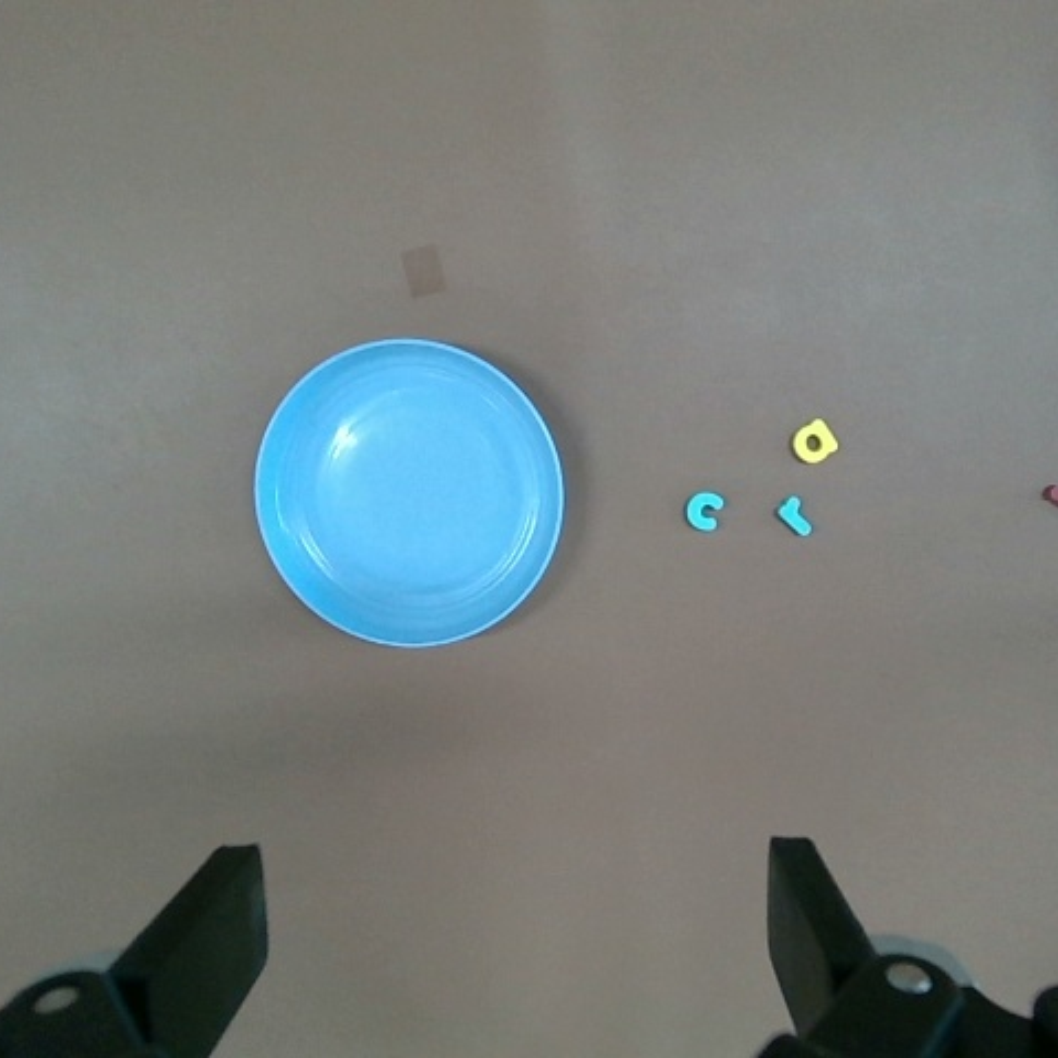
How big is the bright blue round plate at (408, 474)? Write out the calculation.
Actual size ~ 19.6 cm
Edges: (256, 492), (563, 492)
Size in the image = 563 - 256 = 307 px
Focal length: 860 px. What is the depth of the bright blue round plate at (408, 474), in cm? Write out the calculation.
Distance from the camera = focal length * actual size / size in the image = 860 * 19.6 / 307 = 54.9 cm
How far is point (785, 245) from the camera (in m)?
0.544
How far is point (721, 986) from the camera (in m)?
0.620
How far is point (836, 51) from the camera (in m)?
0.526
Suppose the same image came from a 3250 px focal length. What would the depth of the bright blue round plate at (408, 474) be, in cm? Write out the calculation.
Distance from the camera = focal length * actual size / size in the image = 3250 * 19.6 / 307 = 207.5 cm
